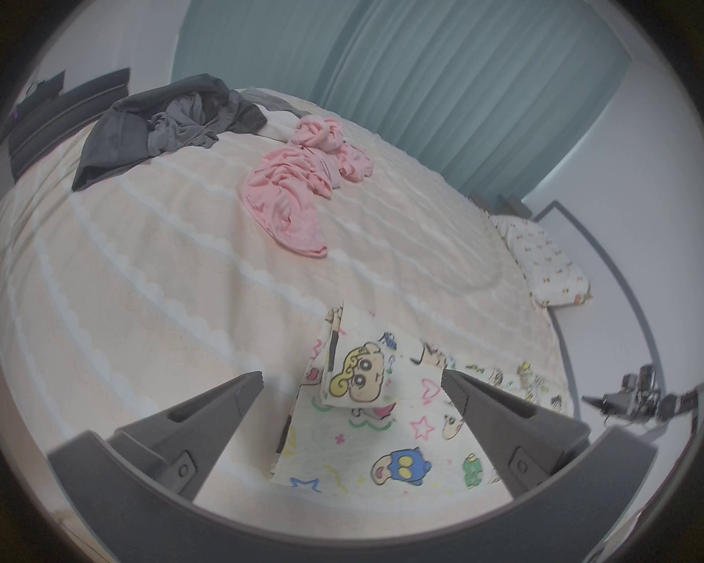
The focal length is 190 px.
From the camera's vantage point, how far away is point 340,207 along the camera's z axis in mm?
308

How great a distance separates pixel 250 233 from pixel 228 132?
35.0 centimetres

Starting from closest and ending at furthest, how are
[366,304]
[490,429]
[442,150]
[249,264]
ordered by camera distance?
[490,429] < [249,264] < [366,304] < [442,150]

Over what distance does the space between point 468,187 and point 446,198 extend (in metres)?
0.895

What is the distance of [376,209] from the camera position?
0.358 meters

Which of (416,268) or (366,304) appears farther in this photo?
(416,268)

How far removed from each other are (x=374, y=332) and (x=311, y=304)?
71 millimetres

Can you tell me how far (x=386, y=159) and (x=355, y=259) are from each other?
0.610m

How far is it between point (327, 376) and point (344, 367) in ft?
0.046

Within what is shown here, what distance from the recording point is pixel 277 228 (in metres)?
0.208

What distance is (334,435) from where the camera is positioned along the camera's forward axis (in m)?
0.116

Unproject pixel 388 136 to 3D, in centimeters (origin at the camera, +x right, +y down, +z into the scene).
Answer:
(25.6, -100.4, 110.4)

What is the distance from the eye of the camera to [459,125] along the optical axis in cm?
93.1

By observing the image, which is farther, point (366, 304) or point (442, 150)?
point (442, 150)

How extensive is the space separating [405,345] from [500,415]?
0.398 feet

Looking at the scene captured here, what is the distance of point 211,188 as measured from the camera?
20.8 cm

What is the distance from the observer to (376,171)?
0.484m

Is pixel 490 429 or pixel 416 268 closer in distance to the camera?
pixel 490 429

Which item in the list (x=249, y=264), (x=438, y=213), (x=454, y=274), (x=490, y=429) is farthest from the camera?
(x=438, y=213)

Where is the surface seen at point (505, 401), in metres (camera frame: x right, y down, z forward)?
(0.056, 0.044, 0.050)

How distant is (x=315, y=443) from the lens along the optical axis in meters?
0.108

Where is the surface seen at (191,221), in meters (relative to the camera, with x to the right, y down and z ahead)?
(-0.182, -0.069, 0.171)

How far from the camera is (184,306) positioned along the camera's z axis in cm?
13.0
